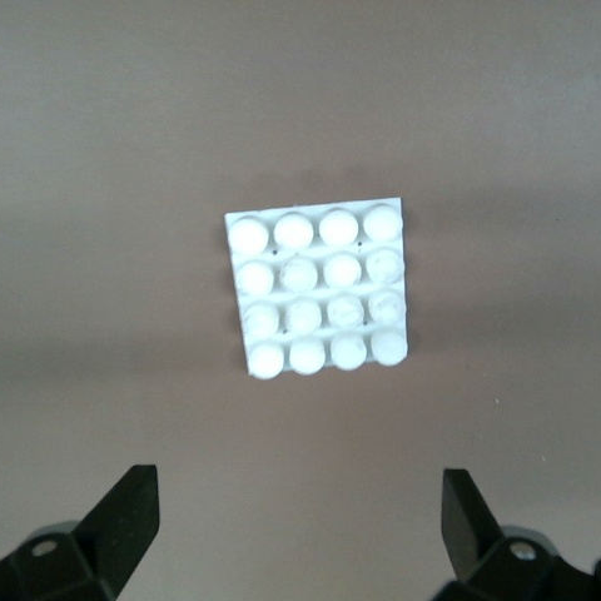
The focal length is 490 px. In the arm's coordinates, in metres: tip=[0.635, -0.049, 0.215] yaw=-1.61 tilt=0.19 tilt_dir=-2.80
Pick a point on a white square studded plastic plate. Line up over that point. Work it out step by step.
White square studded plastic plate: at (321, 268)
Going straight down, the gripper lands at: (298, 303)
Gap right in the picture ≈ 0.018 m
Gap up in the picture ≈ 0.025 m
Picture right, in the arm's axes = (cos(yaw), sin(yaw)) = (cos(-1.61), sin(-1.61)) = (-0.039, -0.999)
Picture up, in the arm's axes = (-sin(yaw), cos(yaw)) = (0.999, -0.039)
Move = gap right * picture right + gap up * picture up = 0.018 * (-0.039, -0.999) + 0.025 * (0.999, -0.039) = (0.024, -0.019) m
Goal = tip + move = (0.635, -0.049) + (0.024, -0.019) = (0.659, -0.068) m
Length of the move = sqrt(0.024^2 + (-0.019)^2) = 0.031 m
Lined up before moving (within 0.02 m)? 0.031 >= 0.02, so no
